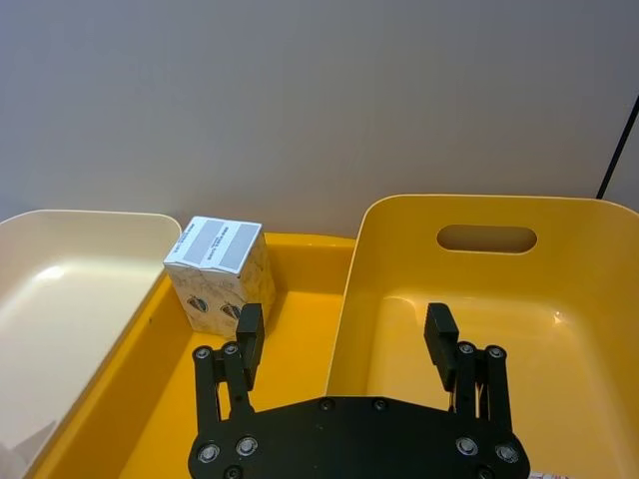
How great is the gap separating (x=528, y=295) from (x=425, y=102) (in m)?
0.211

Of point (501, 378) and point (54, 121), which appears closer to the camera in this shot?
point (501, 378)

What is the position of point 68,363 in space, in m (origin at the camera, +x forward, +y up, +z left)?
(0.383, -0.123, 0.249)

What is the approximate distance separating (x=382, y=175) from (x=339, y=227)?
0.071m

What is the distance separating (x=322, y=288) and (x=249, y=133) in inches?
6.67

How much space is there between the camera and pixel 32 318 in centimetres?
43.1

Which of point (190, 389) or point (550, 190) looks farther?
point (190, 389)

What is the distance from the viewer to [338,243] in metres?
0.364

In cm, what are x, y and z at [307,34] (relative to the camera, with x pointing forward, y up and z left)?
(26.5, 14.0, 1.0)

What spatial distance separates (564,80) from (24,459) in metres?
0.494

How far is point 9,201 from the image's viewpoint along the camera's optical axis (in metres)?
0.457

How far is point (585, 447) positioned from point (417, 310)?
0.162 meters

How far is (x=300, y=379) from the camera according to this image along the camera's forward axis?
340mm

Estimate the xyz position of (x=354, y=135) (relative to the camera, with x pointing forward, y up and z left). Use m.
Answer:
(0.308, 0.082, -0.026)

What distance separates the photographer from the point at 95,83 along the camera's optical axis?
12.85 inches

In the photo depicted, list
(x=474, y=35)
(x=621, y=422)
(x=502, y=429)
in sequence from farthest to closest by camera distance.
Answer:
(x=621, y=422) → (x=474, y=35) → (x=502, y=429)

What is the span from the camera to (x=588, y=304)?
1.093 feet

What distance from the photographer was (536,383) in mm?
319

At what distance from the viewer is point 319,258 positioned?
0.374 m

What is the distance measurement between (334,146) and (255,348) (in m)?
0.208

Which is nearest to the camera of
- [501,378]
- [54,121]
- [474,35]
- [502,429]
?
[502,429]

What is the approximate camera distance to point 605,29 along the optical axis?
0.228m
